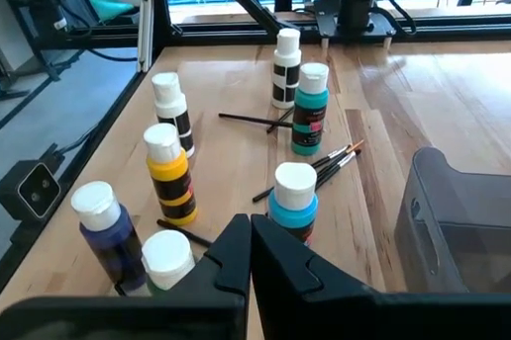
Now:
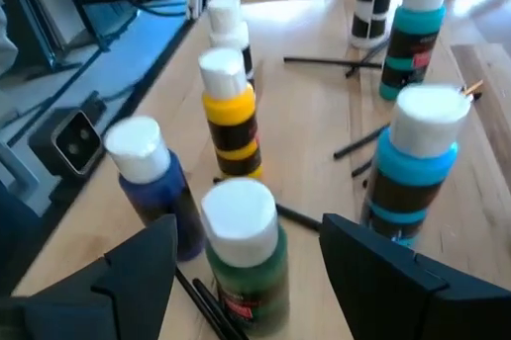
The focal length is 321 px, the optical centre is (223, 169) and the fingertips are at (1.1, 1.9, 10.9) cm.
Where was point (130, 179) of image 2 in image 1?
[89, 228]
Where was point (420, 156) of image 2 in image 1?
[292, 209]
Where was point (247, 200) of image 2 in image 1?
[171, 247]
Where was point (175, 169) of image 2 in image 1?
[125, 218]
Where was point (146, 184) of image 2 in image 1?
[101, 231]
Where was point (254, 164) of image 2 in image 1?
[189, 208]
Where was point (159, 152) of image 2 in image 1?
[112, 207]
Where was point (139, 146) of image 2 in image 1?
[96, 205]
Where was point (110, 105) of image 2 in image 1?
[67, 155]
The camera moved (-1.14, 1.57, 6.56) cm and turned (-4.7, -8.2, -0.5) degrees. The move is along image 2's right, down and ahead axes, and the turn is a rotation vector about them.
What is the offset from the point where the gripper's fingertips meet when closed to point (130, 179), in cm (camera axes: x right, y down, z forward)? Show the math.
In image 1: (89, 228)
Lens distortion: small
Without the rotation = (89, 228) rotated by (4.7, 8.2, 0.5) degrees = (141, 198)
Disparity in y = 198 − 179 = 19 px
Pixels from centre = 198 − 169 = 29 px
Depth = (focal length × move down − pixels from centre × move ahead) ÷ disparity = (321 × 1.57 − 29 × 6.56) ÷ 19 = (503.97 − 190.24) ÷ 19 = 313.73 ÷ 19 = 16.5 cm
Right of the camera = (x − centre x) × depth ÷ focal length = (130 − 223) × 16.5 ÷ 321 = -4.8 cm
Down from the camera = (y − centre y) × depth ÷ focal length = (179 − 169) × 16.5 ÷ 321 = 0.5 cm
Offset = (right, down, depth) − fingertips = (-4.8, 0.5, 16.5) − (1.1, 1.9, 10.9) = (-5.9, -1.4, 5.6) cm
Between the fingers? no
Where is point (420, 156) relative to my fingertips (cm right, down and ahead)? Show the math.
In image 1: (292, 209)
Lens distortion: small
Without the rotation = (292, 209) rotated by (4.7, 8.2, 0.5) degrees = (341, 184)
Disparity in x = 341 − 420 = -79 px
Pixels from centre = 341 − 223 = 118 px
Depth = (focal length × move right − pixels from centre × move ahead) ÷ disparity = (321 × (-1.14) − 118 × 6.56) ÷ (-79) = (-365.94 − 774.08) ÷ (-79) = -1140.02 ÷ (-79) = 14.4 cm
Right of the camera = (x − centre x) × depth ÷ focal length = (420 − 223) × 14.4 ÷ 321 = 8.8 cm
Down from the camera = (y − centre y) × depth ÷ focal length = (156 − 169) × 14.4 ÷ 321 = -0.6 cm
Offset = (right, down, depth) − fingertips = (8.8, -0.6, 14.4) − (1.1, 1.9, 10.9) = (7.7, -2.5, 3.5) cm
Between the fingers? no
